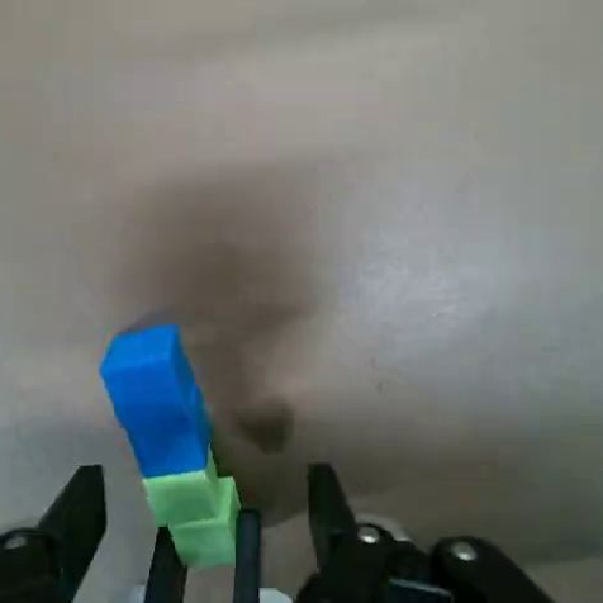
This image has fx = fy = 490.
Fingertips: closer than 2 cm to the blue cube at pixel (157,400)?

no

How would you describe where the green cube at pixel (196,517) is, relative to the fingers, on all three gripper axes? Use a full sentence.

The gripper-frame move from the fingertips to the green cube at pixel (196,517) is 0.3 cm to the left, 0.1 cm down and 2.1 cm back.

